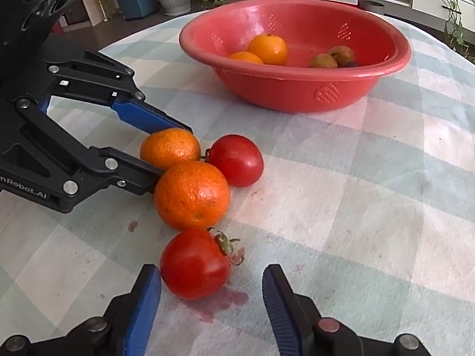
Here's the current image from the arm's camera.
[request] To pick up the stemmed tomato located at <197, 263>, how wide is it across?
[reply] I'd say 1.2 inches.
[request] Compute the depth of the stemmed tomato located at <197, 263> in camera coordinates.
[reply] Maybe 4.7 inches.
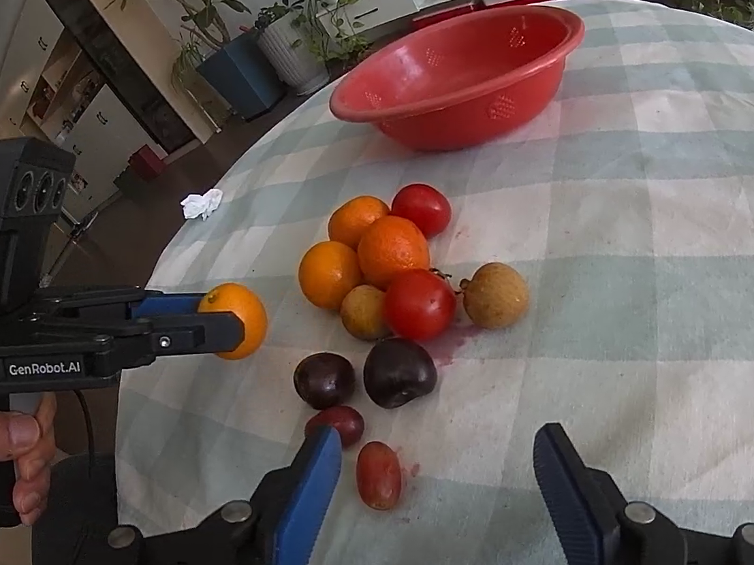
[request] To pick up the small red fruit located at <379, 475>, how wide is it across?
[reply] I'd say 0.7 inches.
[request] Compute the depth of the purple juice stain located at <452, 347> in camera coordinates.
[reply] Maybe 7.4 inches.
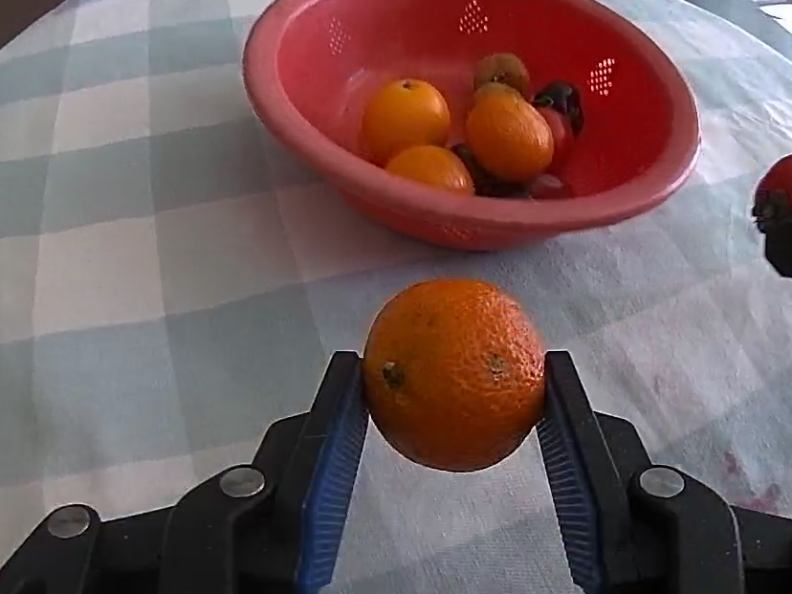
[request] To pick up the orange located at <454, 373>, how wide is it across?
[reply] I'd say 1.3 inches.
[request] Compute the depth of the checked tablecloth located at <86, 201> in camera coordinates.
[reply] Maybe 8.6 inches.
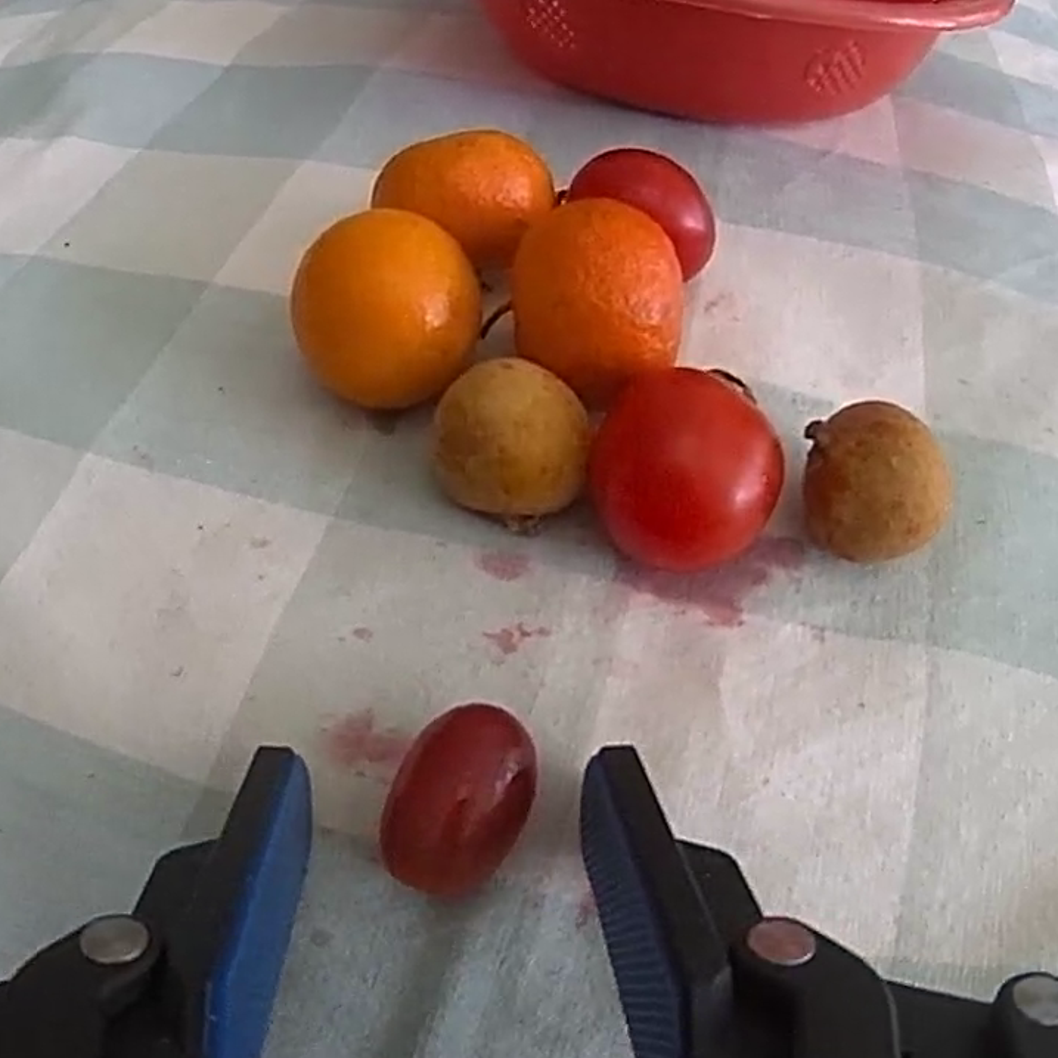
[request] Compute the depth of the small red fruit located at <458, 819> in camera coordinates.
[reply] Maybe 4.6 inches.
